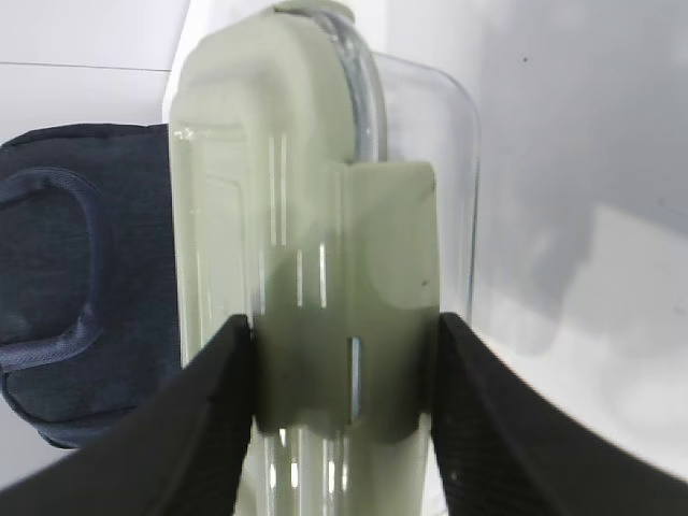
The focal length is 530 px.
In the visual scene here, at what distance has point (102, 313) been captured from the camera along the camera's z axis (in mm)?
301

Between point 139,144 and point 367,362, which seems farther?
point 139,144

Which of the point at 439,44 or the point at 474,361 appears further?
the point at 439,44

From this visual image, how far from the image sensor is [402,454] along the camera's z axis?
0.098 metres

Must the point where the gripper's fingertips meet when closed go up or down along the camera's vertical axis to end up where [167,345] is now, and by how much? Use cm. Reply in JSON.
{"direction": "down", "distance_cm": 4.6}

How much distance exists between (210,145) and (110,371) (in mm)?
268

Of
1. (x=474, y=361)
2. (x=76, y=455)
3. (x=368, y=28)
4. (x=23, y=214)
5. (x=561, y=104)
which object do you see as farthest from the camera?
(x=23, y=214)

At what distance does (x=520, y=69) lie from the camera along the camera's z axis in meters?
0.166

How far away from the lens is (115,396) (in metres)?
0.342

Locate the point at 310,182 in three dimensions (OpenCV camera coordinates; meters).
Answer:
(-0.006, -0.009, 0.086)

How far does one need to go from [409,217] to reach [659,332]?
3.37 inches

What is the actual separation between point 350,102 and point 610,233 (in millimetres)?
93

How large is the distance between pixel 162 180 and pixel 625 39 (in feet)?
1.053

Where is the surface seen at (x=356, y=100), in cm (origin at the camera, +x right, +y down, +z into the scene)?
(0.2, -2.3, 8.6)

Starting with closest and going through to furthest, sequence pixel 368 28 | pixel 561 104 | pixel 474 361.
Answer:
pixel 474 361 → pixel 561 104 → pixel 368 28

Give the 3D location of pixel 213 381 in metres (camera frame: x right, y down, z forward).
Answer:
(-0.022, 0.023, 0.087)

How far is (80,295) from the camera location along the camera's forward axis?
13.05 inches

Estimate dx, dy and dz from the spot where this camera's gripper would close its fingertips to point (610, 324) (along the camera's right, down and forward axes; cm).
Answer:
(7.4, -0.2, 2.5)

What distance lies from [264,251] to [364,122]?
0.029 m

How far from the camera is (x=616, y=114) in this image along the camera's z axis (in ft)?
0.454

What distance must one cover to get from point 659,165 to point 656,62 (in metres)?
0.024

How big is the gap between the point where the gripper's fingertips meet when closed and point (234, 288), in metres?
0.028

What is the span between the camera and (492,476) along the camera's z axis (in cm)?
7.4

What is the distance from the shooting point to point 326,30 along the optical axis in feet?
0.296

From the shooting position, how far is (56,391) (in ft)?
1.071

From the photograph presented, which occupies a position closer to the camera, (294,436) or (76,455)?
(76,455)

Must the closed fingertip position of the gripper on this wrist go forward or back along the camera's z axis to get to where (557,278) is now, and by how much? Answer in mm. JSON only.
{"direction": "forward", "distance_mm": 40}
